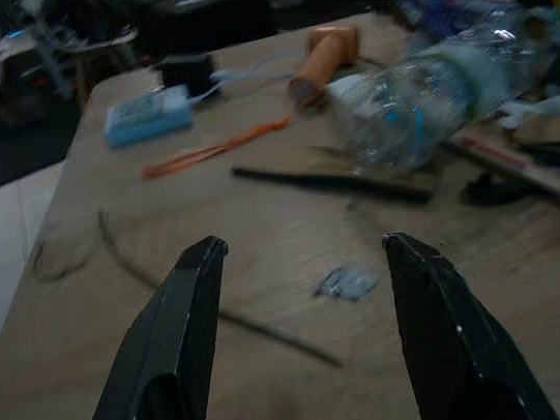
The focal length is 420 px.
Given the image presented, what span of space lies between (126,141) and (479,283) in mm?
331

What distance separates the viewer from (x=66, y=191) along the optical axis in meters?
0.361

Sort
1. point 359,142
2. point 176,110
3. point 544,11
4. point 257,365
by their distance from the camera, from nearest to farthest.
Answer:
point 257,365 → point 359,142 → point 544,11 → point 176,110

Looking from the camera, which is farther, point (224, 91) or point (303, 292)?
point (224, 91)

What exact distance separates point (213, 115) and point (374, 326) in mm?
288

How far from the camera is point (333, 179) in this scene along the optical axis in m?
0.290

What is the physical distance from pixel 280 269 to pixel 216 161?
0.140 m

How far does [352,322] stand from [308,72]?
0.255 m

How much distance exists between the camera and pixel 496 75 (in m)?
0.257

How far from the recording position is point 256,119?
0.398 metres

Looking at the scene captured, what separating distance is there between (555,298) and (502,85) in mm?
133

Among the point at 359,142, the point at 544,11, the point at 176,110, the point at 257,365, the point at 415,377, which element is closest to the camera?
the point at 415,377

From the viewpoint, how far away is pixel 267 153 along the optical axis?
1.126 feet

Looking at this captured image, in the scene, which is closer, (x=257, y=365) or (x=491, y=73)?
(x=257, y=365)

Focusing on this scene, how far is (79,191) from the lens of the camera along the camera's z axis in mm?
357

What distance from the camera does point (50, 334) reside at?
0.238 metres

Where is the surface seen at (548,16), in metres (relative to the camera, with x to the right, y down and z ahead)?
(0.201, -0.145, 0.312)

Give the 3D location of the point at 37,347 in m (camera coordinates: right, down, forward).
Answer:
(-0.131, 0.074, 0.233)

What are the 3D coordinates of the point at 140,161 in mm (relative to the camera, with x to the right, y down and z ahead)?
(-123, -43, 377)

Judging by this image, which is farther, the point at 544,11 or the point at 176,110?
the point at 176,110

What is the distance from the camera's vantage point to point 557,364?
174 mm

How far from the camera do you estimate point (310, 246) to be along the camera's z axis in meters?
0.254

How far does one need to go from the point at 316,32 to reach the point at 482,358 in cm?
43.1
